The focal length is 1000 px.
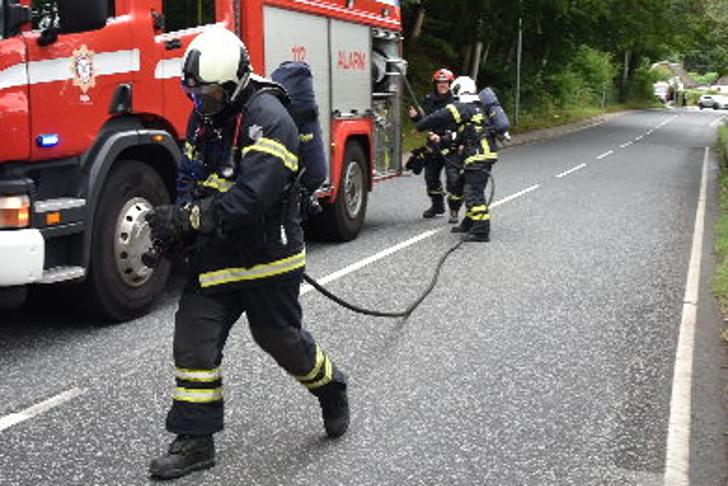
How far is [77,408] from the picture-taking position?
16.1 ft

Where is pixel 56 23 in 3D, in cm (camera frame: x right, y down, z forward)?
(-180, -128, 565)

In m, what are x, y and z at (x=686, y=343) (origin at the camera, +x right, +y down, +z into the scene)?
(2.08, 0.64, 6.66)

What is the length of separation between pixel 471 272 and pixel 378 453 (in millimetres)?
4563

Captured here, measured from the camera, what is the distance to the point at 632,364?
6.13 m

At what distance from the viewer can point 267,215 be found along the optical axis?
410 cm

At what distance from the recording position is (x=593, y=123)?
4608 cm

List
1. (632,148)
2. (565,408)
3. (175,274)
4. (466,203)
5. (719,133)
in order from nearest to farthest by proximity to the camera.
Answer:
(565,408)
(175,274)
(466,203)
(632,148)
(719,133)

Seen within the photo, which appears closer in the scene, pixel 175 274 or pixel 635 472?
pixel 635 472

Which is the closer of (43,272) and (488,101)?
(43,272)

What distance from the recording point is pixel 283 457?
14.4 ft

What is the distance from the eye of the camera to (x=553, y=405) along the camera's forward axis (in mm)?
5270

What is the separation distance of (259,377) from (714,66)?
110ft

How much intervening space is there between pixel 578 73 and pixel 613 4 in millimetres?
15279

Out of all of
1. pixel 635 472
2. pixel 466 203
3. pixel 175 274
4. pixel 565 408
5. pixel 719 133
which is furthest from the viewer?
pixel 719 133

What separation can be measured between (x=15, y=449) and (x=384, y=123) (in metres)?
7.85

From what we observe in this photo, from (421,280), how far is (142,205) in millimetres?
2729

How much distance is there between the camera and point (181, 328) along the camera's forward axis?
4.12 metres

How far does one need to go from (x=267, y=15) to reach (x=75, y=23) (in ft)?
9.80

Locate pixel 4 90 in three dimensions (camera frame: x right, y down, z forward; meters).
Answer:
(-2.01, -0.85, 5.40)

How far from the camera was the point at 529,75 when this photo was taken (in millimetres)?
41626

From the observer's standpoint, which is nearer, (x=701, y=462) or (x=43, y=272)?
(x=701, y=462)

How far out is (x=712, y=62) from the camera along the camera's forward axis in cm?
3632
